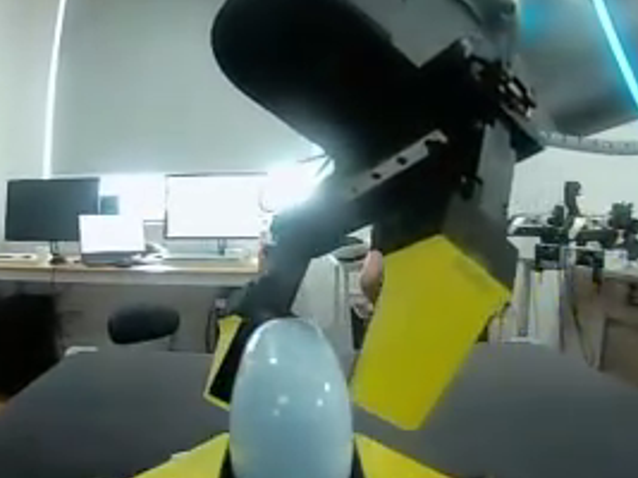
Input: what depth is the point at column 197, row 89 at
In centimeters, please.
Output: I'd say 262.5 cm.
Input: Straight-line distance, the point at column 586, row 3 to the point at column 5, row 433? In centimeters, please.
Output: Somewhere around 53.7 cm.
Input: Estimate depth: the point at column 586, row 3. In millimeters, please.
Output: The camera is 243 mm from the point at column 586, row 3.
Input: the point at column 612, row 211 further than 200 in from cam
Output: No.
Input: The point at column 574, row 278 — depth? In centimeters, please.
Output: 206.7 cm from the camera.
